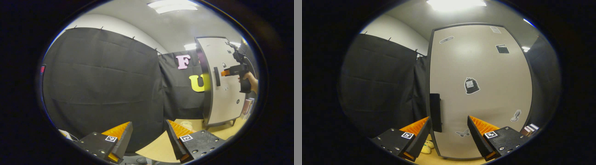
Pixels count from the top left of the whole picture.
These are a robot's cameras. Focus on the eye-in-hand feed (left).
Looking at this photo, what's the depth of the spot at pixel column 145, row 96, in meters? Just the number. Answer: 1.063
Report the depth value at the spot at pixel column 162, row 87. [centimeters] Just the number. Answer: 137.7
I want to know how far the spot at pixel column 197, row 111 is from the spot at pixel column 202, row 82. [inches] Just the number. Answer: 22.3
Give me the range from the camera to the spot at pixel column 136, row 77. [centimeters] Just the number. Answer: 100.3
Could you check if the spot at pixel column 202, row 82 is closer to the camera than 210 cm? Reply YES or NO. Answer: YES
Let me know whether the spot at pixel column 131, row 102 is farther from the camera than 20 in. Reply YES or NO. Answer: YES
